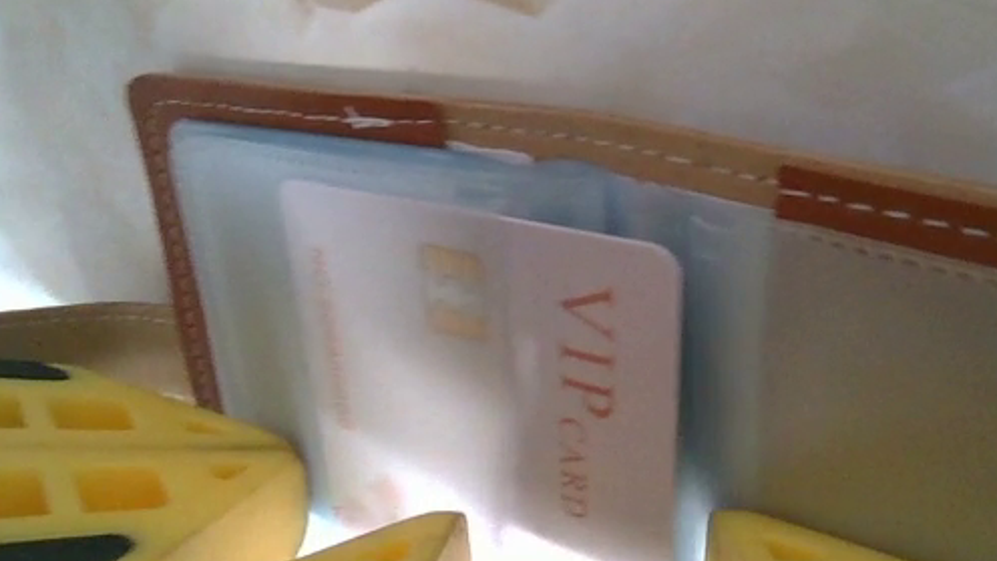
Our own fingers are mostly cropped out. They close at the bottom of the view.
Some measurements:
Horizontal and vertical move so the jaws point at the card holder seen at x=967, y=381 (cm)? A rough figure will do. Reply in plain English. Along its own axes, the gripper should go toward the card holder seen at x=967, y=381 by 4 cm right and 3 cm up.
